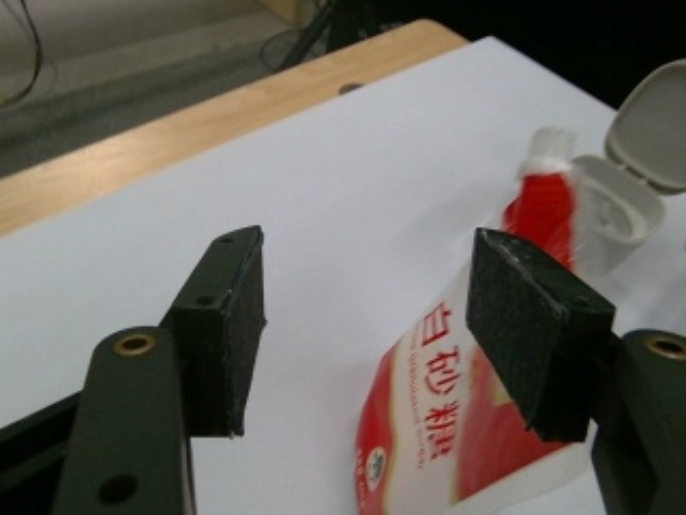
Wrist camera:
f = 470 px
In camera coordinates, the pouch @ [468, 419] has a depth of 0.173m.
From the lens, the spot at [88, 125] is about 1.379m away.
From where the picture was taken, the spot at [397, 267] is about 0.385m away.
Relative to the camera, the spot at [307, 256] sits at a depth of 0.373m.
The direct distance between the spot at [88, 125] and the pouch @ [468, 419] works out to 1.532m.
